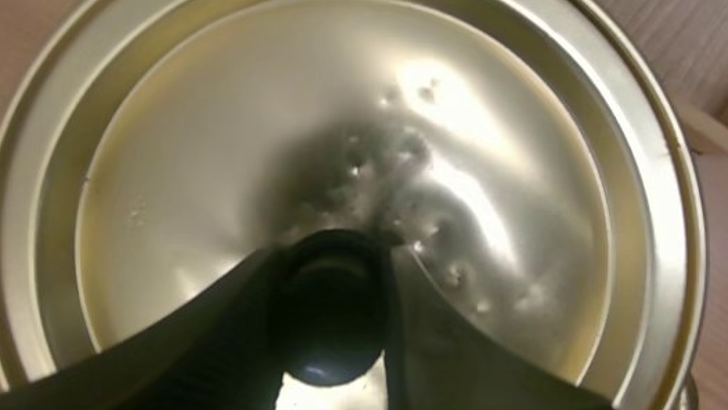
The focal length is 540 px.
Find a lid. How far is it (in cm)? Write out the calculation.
Pixel: (303, 68)
Opposite edges: (4, 124), (697, 197)
Size in pixels = √((697 − 4)² + (197 − 124)²) = 697 px
Actual size ≈ 16.4 cm
Depth = focal length × actual size / size in pixels = 540 × 16.4 / 697 = 12.7 cm
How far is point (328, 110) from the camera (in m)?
0.135
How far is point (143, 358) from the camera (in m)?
0.075
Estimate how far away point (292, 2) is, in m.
0.131
